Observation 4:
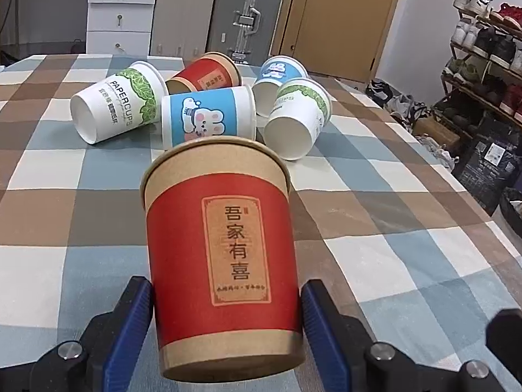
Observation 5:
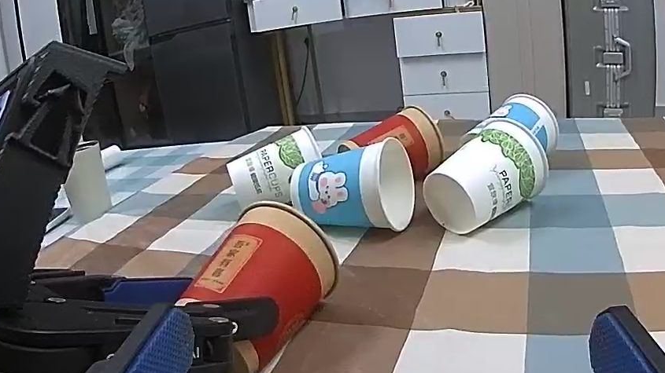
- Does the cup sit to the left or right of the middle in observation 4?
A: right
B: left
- B
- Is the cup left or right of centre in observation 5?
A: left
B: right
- B
